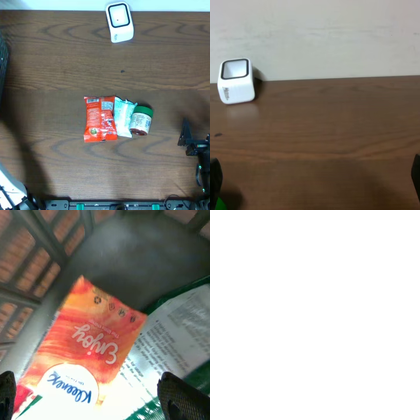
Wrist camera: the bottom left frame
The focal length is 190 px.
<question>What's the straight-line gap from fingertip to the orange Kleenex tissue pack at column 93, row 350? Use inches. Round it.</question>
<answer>I estimate 1 inch.</answer>
